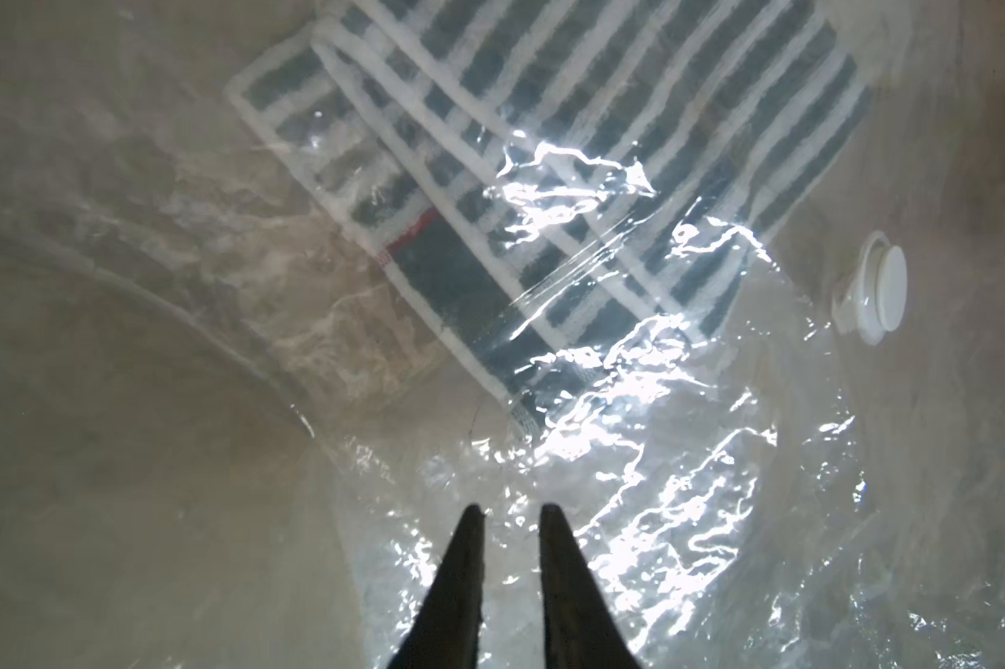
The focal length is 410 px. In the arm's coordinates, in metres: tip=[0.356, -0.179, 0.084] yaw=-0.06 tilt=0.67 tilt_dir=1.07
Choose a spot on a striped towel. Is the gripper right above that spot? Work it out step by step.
Striped towel: pixel (607, 103)
Where the gripper would land: (460, 457)
Gap right in the image ≈ 0.044 m
Gap up in the image ≈ 0.123 m
Image right, in the arm's axes = (cos(yaw), sin(yaw)) = (cos(-0.06), sin(-0.06)) = (0.998, -0.060)
Image up, in the arm's axes = (-sin(yaw), cos(yaw)) = (0.060, 0.998)
Move = gap right * image right + gap up * image up = 0.044 * (0.998, -0.060) + 0.123 * (0.060, 0.998) = (0.051, 0.120) m
New position = tip + move = (0.356, -0.179) + (0.051, 0.120) = (0.407, -0.059) m
Length of the move = sqrt(0.051^2 + 0.120^2) = 0.130 m
Lined up (within 0.02 m)? 0.130 >= 0.02, so no
